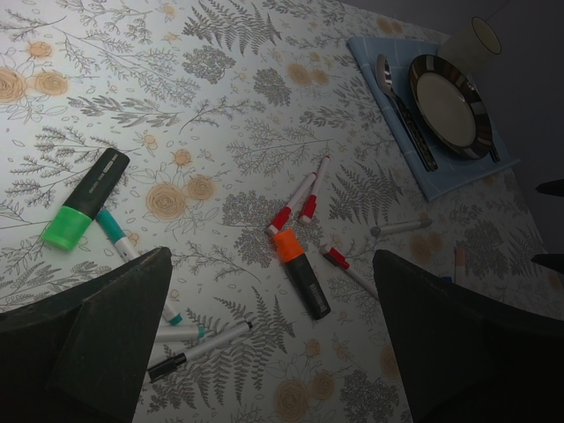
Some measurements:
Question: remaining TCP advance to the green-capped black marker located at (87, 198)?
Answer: Around 12.1 centimetres to go.

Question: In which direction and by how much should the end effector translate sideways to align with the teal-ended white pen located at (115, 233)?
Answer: 14.4 centimetres left.

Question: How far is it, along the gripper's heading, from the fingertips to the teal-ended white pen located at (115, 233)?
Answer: About 10.3 centimetres.

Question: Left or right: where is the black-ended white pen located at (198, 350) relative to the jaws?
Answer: My answer: left.

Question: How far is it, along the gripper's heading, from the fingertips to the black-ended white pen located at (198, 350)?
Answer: 2.3 centimetres along the approach axis.

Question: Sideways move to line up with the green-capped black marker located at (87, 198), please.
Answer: Around 16.5 centimetres left.

